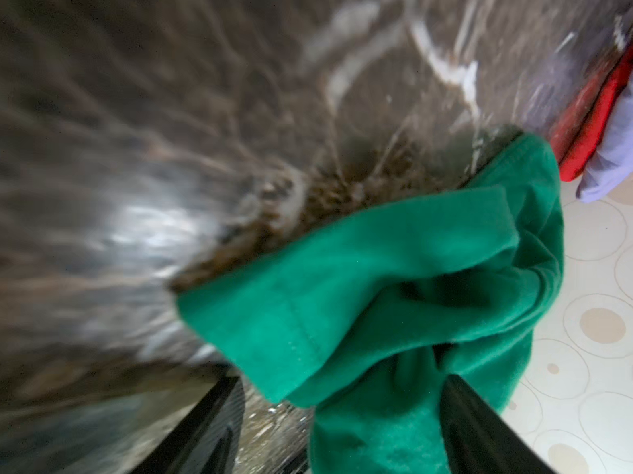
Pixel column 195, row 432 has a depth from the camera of 7.1 cm.
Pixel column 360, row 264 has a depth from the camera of 7.5 cm.
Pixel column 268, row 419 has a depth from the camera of 16.2 cm.
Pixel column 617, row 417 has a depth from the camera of 42.0 cm.
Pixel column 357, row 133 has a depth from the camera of 6.2 cm.
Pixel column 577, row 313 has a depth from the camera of 45.3 cm.
